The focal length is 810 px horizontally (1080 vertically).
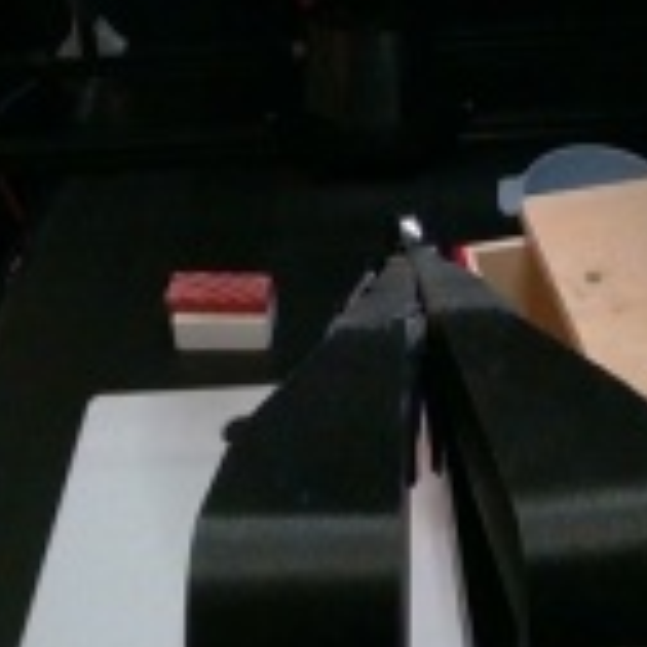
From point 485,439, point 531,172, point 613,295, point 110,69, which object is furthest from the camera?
point 110,69

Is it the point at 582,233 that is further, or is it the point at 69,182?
the point at 69,182

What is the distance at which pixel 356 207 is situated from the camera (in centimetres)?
70.1

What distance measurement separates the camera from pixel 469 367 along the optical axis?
0.100m

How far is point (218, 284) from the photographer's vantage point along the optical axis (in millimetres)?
598

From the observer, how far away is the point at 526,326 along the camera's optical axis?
0.108 metres

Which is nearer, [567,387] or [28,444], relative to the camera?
[567,387]

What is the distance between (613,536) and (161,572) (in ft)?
1.411

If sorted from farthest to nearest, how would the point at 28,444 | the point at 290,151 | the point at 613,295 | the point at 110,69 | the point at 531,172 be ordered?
the point at 110,69
the point at 290,151
the point at 531,172
the point at 28,444
the point at 613,295

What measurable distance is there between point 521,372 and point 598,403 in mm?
10

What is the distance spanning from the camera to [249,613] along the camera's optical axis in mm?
73

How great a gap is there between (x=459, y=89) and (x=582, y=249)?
1.313 ft

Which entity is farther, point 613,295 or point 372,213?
point 372,213

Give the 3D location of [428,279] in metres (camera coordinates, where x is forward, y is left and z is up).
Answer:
(0.126, -0.017, 0.005)

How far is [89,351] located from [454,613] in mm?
299

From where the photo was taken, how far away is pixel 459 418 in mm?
105

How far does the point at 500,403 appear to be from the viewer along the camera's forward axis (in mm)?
92

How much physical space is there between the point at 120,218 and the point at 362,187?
0.695ft

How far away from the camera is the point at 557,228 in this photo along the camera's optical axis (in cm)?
46.6

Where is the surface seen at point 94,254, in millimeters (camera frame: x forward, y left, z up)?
(672, 187, 44)

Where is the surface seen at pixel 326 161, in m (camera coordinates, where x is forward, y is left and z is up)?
(0.705, -0.003, 0.107)

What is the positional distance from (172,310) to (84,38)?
37.0 centimetres

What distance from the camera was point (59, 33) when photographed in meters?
0.916
